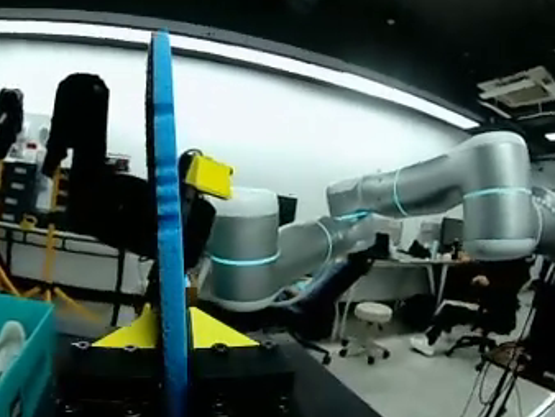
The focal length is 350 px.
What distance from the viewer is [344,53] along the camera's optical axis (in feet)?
10.968

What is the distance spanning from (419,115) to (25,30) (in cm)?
466.5

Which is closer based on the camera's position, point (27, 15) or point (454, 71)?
point (27, 15)

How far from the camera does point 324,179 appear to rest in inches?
145.58

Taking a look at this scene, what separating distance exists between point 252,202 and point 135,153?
2.864m

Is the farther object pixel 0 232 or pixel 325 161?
pixel 325 161

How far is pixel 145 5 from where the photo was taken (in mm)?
2584

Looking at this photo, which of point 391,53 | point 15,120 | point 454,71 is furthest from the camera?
point 454,71

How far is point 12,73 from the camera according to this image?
2463mm

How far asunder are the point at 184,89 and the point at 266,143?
0.973m

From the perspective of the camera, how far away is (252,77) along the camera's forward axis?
11.095ft

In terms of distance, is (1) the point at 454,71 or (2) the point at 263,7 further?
(1) the point at 454,71

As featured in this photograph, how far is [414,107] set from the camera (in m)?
4.004

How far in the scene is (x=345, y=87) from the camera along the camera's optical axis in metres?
3.818

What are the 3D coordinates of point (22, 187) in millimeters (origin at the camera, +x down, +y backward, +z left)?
(-132, -2201, 1995)

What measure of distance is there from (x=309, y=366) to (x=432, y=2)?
3.467m

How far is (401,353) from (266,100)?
2764 millimetres

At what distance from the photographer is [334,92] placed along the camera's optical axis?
3.756 metres

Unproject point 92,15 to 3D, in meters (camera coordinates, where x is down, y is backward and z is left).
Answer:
(-1.713, -2.383, 1.536)

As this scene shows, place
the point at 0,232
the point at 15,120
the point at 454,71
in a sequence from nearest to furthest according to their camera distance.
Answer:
the point at 15,120
the point at 0,232
the point at 454,71

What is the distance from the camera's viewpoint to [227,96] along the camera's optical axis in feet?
10.763

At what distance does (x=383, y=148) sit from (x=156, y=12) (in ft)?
9.540

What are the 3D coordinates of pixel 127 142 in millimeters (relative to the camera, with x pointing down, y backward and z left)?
(-614, -2945, 1374)
